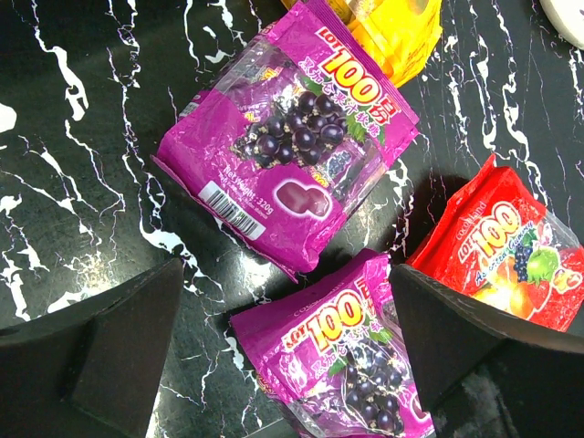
In this wrist-camera shot, is the red bag seen at 497,248 to the right or the left of the purple candy bag seen at 301,127?
Answer: Right.
If the robot picked up the red bag seen at 497,248 and carried it over to the purple candy bag seen at 301,127, would it move up or down in the image?
Answer: Up.
